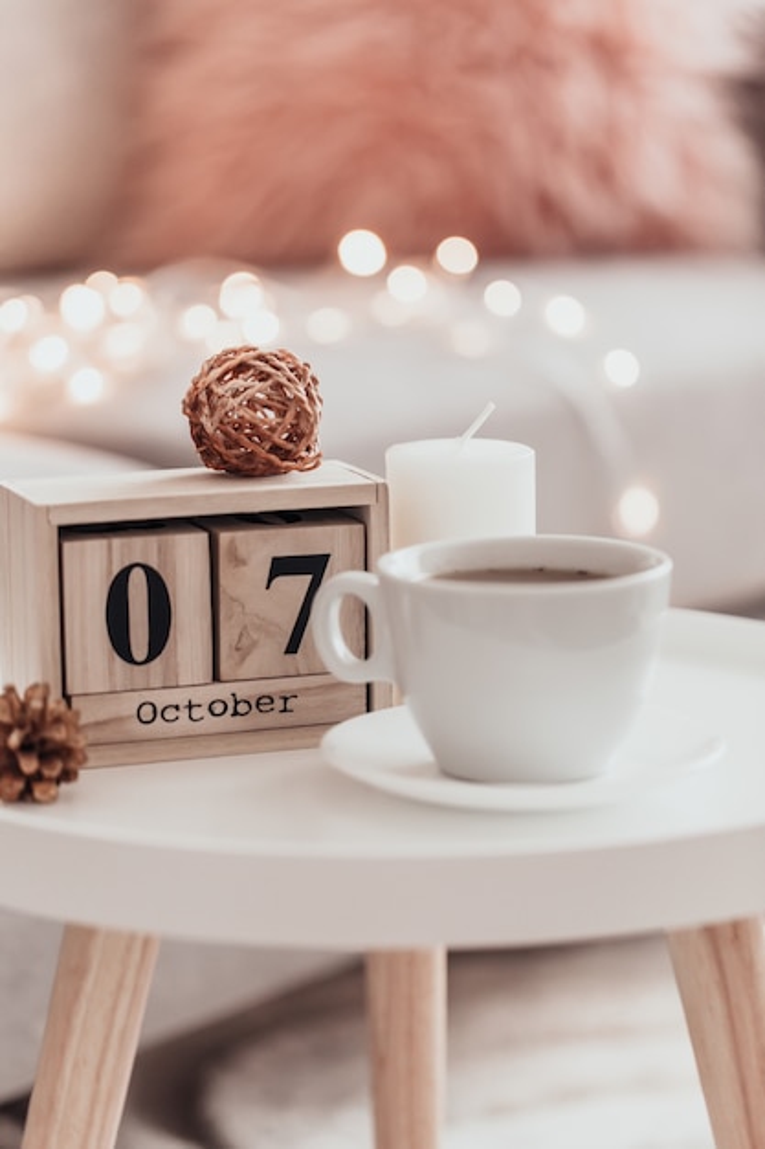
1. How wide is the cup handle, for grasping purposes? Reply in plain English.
The width of the cup handle is 1.0 inches.
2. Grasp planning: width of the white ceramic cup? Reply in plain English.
Measured across, the white ceramic cup comes to 4.7 inches.
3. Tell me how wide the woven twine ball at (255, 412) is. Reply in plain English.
A gripper closing on the woven twine ball at (255, 412) needs an opening of about 2.1 inches.
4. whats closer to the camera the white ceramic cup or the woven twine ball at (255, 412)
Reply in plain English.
Weighing the white ceramic cup against the woven twine ball at (255, 412) for camera distance, the nearer is the white ceramic cup.
